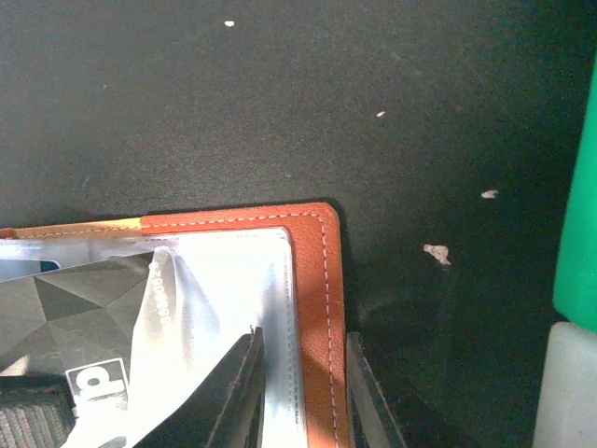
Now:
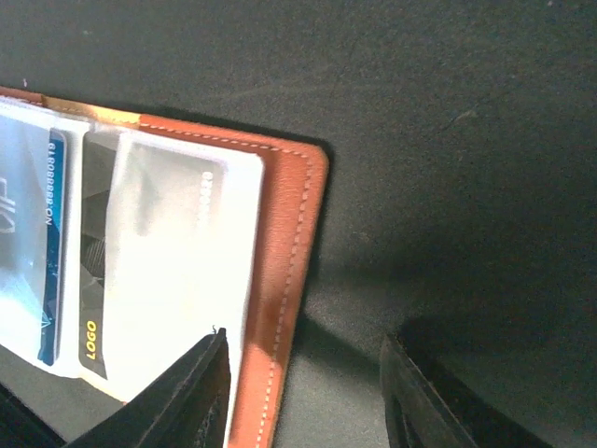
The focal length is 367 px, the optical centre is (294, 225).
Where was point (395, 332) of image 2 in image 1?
on the gripper
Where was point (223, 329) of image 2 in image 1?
on the gripper
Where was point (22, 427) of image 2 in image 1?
out of view
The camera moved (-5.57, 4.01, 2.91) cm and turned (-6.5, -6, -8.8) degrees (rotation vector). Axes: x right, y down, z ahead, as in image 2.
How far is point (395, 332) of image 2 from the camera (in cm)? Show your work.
Same point in image 1: it moves with the camera, so can't triangulate
Depth by eye ~ 9.7 cm
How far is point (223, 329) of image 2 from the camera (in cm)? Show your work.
Same point in image 1: it moves with the camera, so can't triangulate
Depth by eye ~ 9.5 cm
